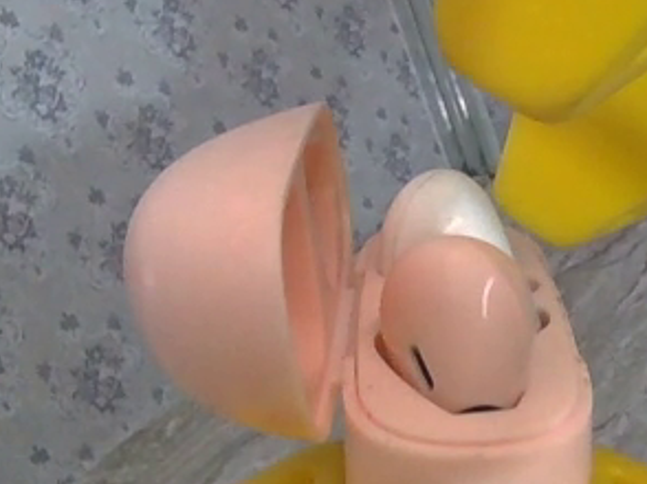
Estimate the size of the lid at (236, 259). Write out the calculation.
Physical size: about 2.8 cm
Endpoints: (220, 414), (252, 123)
Apparent size = sqrt((252 - 220)^2 + (414 - 123)^2) = 293 px
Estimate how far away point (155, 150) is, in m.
0.634
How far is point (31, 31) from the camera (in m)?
0.567
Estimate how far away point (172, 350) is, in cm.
7.1
